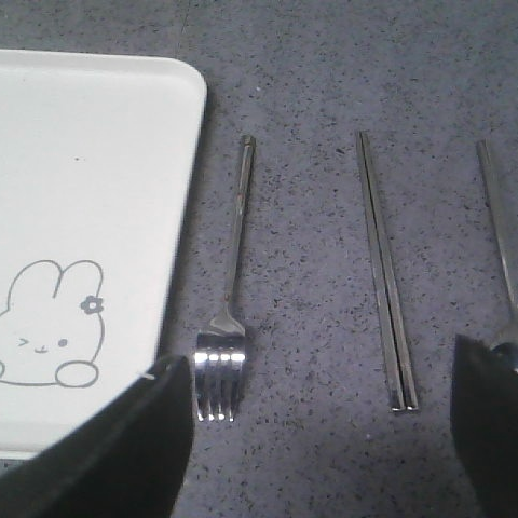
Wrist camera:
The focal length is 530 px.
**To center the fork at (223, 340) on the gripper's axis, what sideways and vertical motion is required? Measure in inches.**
left by 2.0, then down by 2.8

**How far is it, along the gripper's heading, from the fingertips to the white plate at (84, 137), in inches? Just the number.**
9.9

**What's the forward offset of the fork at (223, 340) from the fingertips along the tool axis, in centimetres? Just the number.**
14.3

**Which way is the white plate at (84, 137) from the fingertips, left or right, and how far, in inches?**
left by 6.1

